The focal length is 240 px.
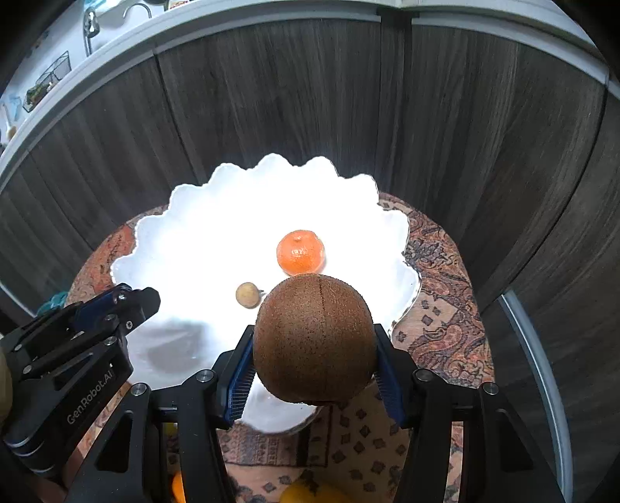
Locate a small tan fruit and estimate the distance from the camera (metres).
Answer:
(248,295), 0.208 metres

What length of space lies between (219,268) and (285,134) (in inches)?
12.18

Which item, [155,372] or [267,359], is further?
[155,372]

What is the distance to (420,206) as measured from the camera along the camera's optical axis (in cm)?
44.9

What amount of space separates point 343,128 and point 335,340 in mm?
462

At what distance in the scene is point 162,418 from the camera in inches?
2.24

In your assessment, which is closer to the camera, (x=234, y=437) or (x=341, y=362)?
(x=341, y=362)

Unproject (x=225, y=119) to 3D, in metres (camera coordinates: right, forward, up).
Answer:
(-0.160, 0.354, 0.268)

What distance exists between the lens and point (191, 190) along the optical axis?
0.834 ft

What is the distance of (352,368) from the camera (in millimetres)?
83

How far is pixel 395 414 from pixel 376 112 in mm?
511

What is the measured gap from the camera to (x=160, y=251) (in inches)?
9.21

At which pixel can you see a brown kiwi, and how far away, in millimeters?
[314,342], 83 millimeters

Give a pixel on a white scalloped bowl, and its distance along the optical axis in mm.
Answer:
[185,232], 258 mm

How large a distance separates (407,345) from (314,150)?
0.41 m

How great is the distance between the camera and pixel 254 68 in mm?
290

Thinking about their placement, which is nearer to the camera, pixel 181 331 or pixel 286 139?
pixel 181 331

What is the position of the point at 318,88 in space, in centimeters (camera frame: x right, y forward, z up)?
(0.9, 34.7, 32.5)

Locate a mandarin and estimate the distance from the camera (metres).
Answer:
[300, 251], 0.212 metres

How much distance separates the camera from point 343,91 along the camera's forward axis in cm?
36.0

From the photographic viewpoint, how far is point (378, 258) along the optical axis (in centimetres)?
20.0
